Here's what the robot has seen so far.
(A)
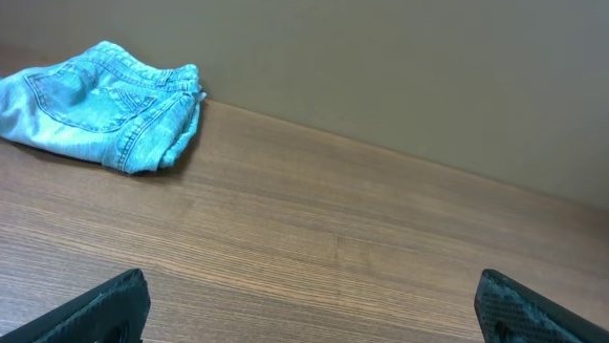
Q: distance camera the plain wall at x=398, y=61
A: I'd say 54.1 cm.
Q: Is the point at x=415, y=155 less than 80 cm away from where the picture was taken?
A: Yes
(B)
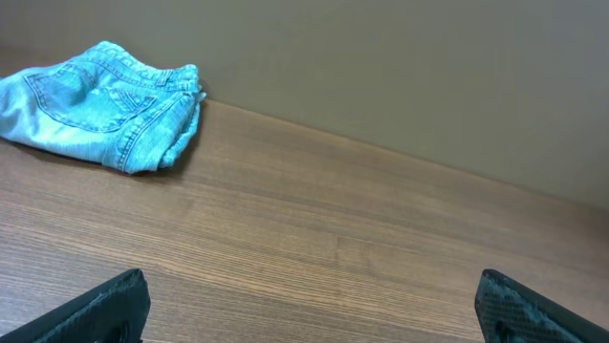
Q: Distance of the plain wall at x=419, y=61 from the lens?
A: 53.6 cm.
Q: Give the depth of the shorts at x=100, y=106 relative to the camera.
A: I'd estimate 43.5 cm.
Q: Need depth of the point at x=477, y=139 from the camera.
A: Maybe 60.6 cm.
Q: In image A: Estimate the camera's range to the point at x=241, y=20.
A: I'd say 52.0 cm.
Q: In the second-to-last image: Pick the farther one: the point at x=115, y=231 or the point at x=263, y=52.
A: The point at x=263, y=52, it's more distant.
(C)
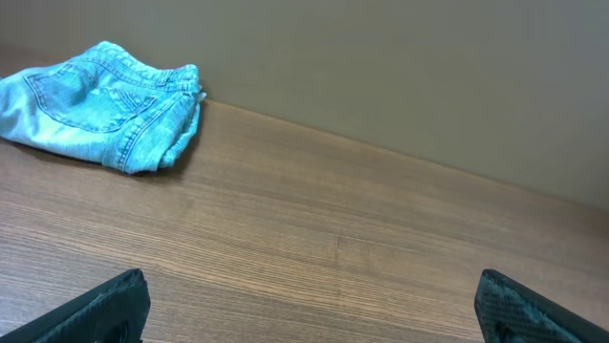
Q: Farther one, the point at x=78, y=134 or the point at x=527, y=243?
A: The point at x=527, y=243 is the farther one.
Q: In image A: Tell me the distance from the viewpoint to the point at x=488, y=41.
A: About 51.6 cm.
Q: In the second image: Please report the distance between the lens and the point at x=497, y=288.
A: That's 8.4 cm.
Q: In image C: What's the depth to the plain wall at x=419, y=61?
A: Its depth is about 53.6 cm.
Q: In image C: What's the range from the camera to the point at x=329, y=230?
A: About 39.5 cm.
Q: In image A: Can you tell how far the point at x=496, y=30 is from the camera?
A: Approximately 50.7 cm.
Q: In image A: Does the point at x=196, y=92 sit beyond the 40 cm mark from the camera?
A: Yes
